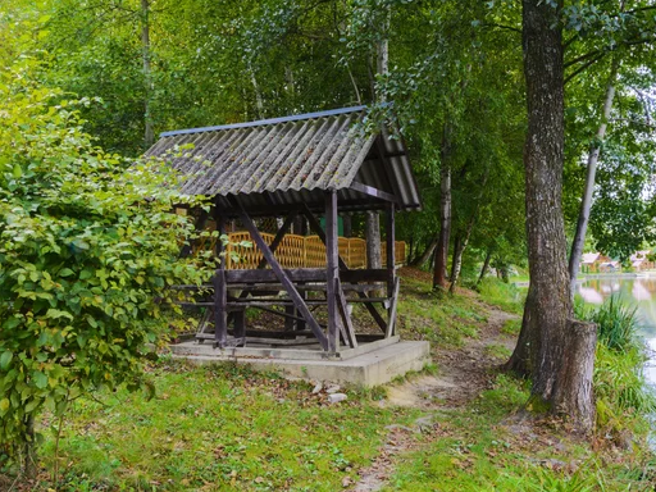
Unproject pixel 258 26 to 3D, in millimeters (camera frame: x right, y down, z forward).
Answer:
(-1379, -4351, 11027)

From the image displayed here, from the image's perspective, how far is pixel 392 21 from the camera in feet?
34.6

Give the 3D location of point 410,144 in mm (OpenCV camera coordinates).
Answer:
(2349, -2891, 15683)

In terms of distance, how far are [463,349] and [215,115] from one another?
8801 mm

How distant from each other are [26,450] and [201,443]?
1.71 m

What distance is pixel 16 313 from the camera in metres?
3.18

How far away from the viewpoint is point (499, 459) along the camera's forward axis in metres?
5.41

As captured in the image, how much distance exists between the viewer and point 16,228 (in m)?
3.14

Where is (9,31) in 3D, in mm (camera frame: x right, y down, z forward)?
(-5121, -3455, 9077)

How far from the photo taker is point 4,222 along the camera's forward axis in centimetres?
315

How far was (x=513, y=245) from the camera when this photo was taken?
22469 millimetres

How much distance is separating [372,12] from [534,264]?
4.90 metres

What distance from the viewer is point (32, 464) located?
3.82 meters

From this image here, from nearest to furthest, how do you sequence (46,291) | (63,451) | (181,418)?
(46,291), (63,451), (181,418)

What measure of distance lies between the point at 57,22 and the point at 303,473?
1421 centimetres

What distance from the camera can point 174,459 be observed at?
467 centimetres

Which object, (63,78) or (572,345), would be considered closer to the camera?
(572,345)

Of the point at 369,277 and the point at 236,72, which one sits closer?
the point at 369,277

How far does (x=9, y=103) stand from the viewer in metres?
3.87

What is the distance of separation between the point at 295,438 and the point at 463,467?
172 cm

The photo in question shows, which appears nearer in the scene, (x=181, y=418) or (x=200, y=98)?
(x=181, y=418)

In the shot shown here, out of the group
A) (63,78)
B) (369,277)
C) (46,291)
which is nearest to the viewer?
(46,291)

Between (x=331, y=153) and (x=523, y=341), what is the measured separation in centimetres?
460
